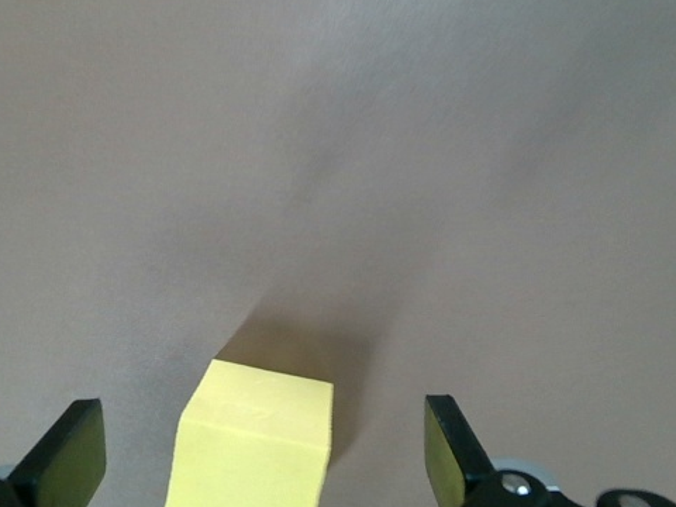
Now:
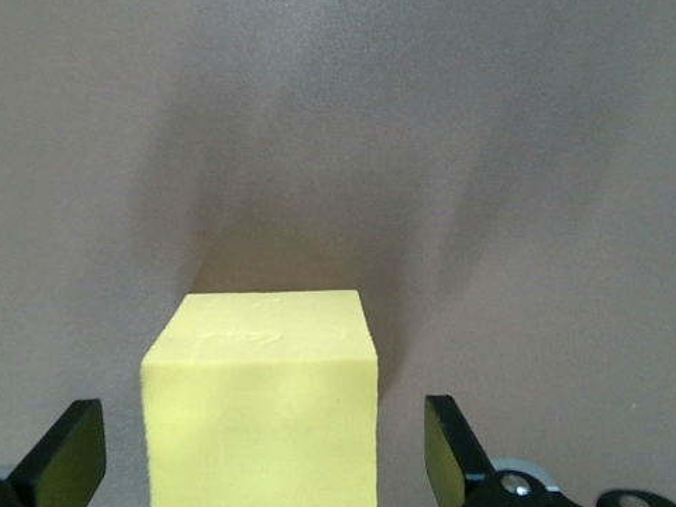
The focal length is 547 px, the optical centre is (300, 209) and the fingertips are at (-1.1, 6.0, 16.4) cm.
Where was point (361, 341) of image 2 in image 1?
[321, 433]
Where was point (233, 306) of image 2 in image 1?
[243, 378]
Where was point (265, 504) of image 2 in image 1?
out of view
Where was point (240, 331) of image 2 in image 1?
[245, 404]
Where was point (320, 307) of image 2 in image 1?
[302, 395]
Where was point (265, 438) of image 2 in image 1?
[248, 482]
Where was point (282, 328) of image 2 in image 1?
[273, 408]
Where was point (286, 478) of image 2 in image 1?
out of view
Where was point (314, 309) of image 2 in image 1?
[298, 395]
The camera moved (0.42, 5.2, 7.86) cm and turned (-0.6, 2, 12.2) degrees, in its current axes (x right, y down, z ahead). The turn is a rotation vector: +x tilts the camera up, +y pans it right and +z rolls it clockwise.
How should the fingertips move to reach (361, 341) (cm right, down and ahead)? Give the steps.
In image 1: (321, 433)
Lens distortion: small
Without the rotation = (321, 433) rotated by (0.6, -2, -12.2) degrees = (348, 418)
Parallax in y = 418 − 341 = 77 px
Pixels from centre = 418 − 209 = 209 px
Depth = (focal length × move down − pixels from centre × move ahead) / parallax = (547 × 5.2 − 209 × 7.86) / 77 = (2844.4 − 1642.74) / 77 = 1201.66 / 77 = 15.6 cm
Right of the camera = (x − centre x) × depth / focal length = (361 − 300) × 15.6 / 547 = 1.7 cm
Down from the camera = (y − centre y) × depth / focal length = (341 − 209) × 15.6 / 547 = 3.8 cm
Offset = (right, down, depth) − fingertips = (1.7, 3.8, 15.6) − (-1.1, 6.0, 16.4) = (2.8, -2.2, -0.8) cm
If I closed now, would that point be between the fingertips? no
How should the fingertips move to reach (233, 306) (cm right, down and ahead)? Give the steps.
In image 1: (243, 378)
Lens distortion: small
Without the rotation = (243, 378) rotated by (0.6, -2, -12.2) degrees = (260, 383)
Parallax in y = 383 − 306 = 77 px
Pixels from centre = 383 − 209 = 174 px
Depth = (focal length × move down − pixels from centre × move ahead) / parallax = (547 × 5.2 − 174 × 7.86) / 77 = (2844.4 − 1367.64) / 77 = 1476.76 / 77 = 19.2 cm
Right of the camera = (x − centre x) × depth / focal length = (233 − 300) × 19.2 / 547 = -2.4 cm
Down from the camera = (y − centre y) × depth / focal length = (306 − 209) × 19.2 / 547 = 3.4 cm
Offset = (right, down, depth) − fingertips = (-2.4, 3.4, 19.2) − (-1.1, 6.0, 16.4) = (-1.3, -2.6, 2.8) cm
If I closed now, would that point be between the fingertips? no
